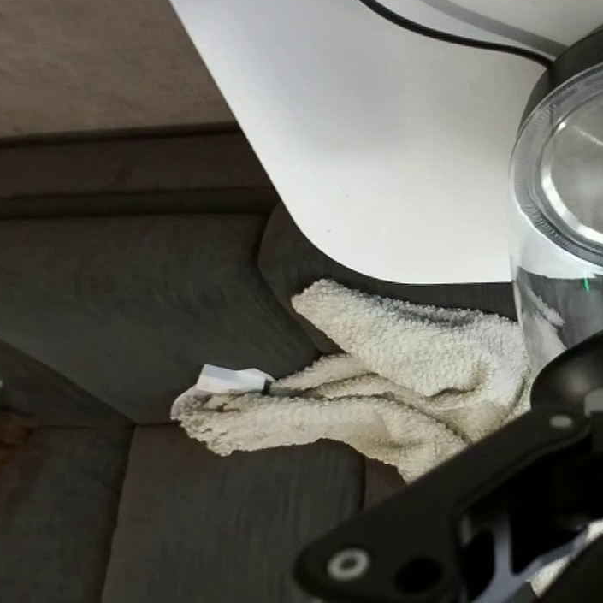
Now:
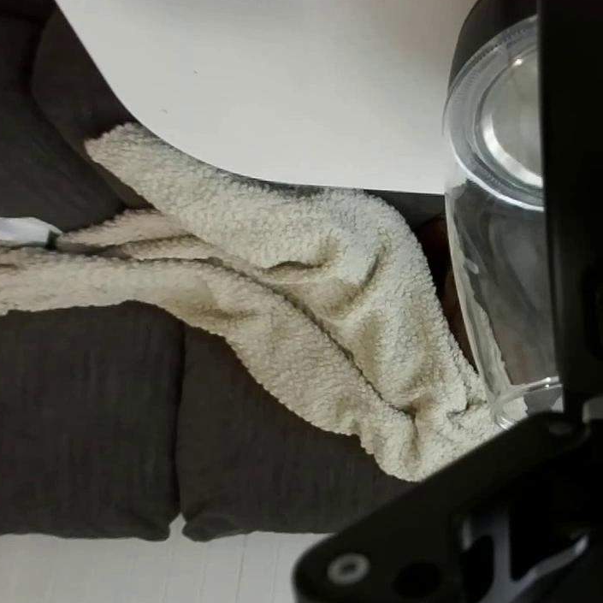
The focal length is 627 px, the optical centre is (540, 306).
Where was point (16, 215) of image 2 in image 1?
[243, 368]
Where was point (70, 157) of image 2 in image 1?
[281, 314]
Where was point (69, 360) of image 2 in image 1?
[274, 493]
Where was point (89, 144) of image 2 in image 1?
[294, 299]
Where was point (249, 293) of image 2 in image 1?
[416, 423]
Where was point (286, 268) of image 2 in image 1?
[445, 394]
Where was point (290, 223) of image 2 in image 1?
[446, 351]
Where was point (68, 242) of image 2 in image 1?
[278, 387]
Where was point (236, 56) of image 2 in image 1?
[374, 180]
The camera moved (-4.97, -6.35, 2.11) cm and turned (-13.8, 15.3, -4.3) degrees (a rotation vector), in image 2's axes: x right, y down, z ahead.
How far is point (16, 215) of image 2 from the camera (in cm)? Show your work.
Same point in image 1: (243, 368)
Lens distortion: small
Corrected for the turn = (243, 368) rotated by (13.8, -15.3, 4.3) degrees = (-2, 178)
Parallax in y = 178 - 215 = -37 px
Pixels from centre = 178 - 306 = -128 px
Depth = (focal length * move down - pixels from centre * move ahead) / parallax = (627 * (-6.35) - (-128) * 2.11) / (-37) = (-3981.45 - (-270.08)) / (-37) = -3711.37 / (-37) = 100.3 cm
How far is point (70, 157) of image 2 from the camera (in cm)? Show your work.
Same point in image 1: (281, 314)
Lens distortion: small
Corrected for the turn = (281, 314) rotated by (13.8, -15.3, 4.3) degrees = (47, 116)
Parallax in y = 116 - 157 = -41 px
Pixels from centre = 116 - 306 = -190 px
Depth = (focal length * move down - pixels from centre * move ahead) / parallax = (627 * (-6.35) - (-190) * 2.11) / (-41) = (-3981.45 - (-400.9)) / (-41) = -3580.55 / (-41) = 87.3 cm
